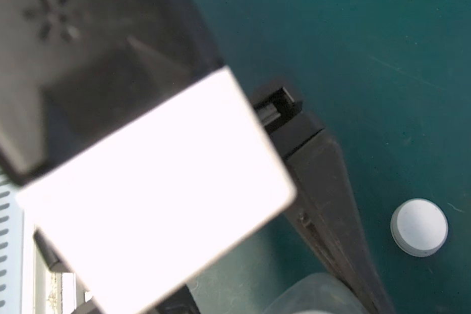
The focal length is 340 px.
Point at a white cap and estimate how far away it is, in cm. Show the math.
Location: (418, 225)
Edges: (399, 247), (439, 207)
Size in the image = sqrt((439 - 399)^2 + (247 - 207)^2) = 57 px
Actual size ≈ 4.3 cm
Depth = focal length * actual size / size in the image = 340 * 4.3 / 57 = 25.6 cm
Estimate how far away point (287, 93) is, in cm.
13.1
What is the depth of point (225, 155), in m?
0.050
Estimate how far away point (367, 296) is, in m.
0.125
